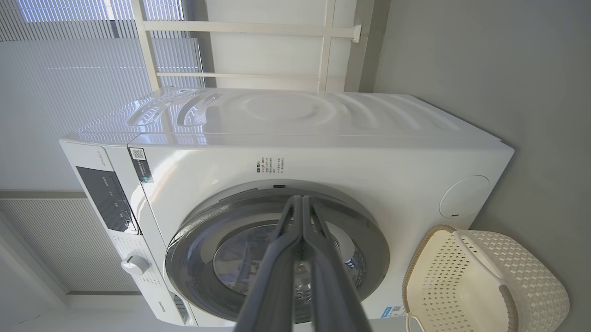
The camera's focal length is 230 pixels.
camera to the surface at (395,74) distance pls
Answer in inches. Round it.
About 31 in.
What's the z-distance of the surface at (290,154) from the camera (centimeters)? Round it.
About 36 cm.
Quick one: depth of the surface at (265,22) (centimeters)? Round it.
About 93 cm.
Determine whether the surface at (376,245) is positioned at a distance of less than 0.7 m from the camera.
Yes.
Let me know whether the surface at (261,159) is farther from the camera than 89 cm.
No.
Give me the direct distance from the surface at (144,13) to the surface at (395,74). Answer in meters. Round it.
About 0.96 m.
